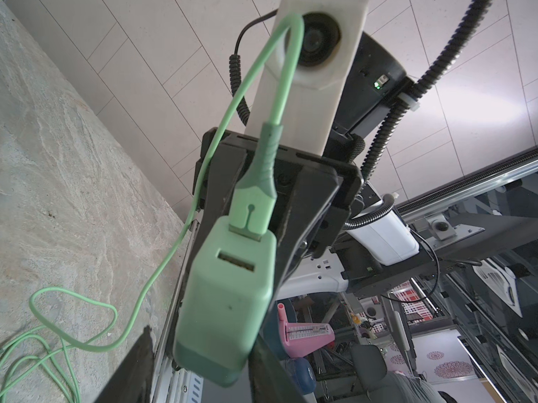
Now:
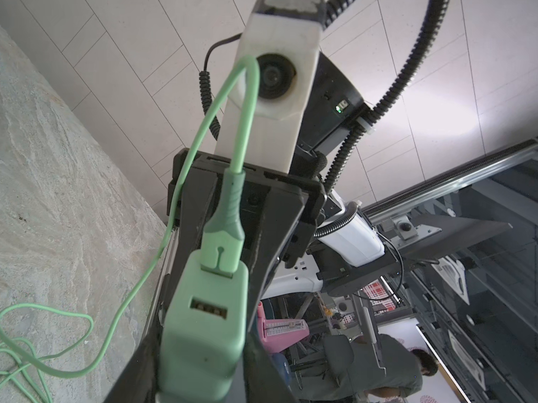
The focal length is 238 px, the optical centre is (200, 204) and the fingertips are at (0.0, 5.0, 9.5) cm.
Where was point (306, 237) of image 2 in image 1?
[337, 224]
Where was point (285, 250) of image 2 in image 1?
[314, 235]
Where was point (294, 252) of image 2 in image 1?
[323, 239]
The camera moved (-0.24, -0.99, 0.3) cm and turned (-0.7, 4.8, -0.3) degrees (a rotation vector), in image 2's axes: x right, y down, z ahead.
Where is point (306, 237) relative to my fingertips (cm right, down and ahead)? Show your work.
Match in image 1: (337, 224)
Lens distortion: small
Corrected for the turn = (337, 224) rotated by (0.7, -4.8, 0.3) degrees = (311, 221)
Shift in y = 221 - 237 = -16 px
Pixels from centre = 221 - 204 = 17 px
Depth = (focal length * move down - pixels from centre * move ahead) / shift = (238 * (-0.99) - 17 * 0.3) / (-16) = (-235.62 - 5.1) / (-16) = -240.72 / (-16) = 15.0 cm
Right of the camera ~ 6.7 cm
Down from the camera ~ 1.9 cm
Offset = (right, down, depth) - fingertips = (6.7, 1.9, 15.0) - (0.0, 5.0, 9.5) = (6.7, -3.1, 5.5) cm
Between the fingers? no
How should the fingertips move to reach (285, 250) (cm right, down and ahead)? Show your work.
Match in image 1: (314, 235)
Lens distortion: small
Corrected for the turn = (314, 235) rotated by (0.7, -4.8, 0.3) degrees = (290, 232)
Shift in y = 232 - 250 = -18 px
Pixels from centre = 232 - 204 = 28 px
Depth = (focal length * move down - pixels from centre * move ahead) / shift = (238 * (-0.99) - 28 * 0.3) / (-18) = (-235.62 - 8.4) / (-18) = -244.02 / (-18) = 13.6 cm
Right of the camera ~ 4.9 cm
Down from the camera ~ 2.4 cm
Offset = (right, down, depth) - fingertips = (4.9, 2.4, 13.6) - (0.0, 5.0, 9.5) = (4.9, -2.6, 4.1) cm
Between the fingers? no
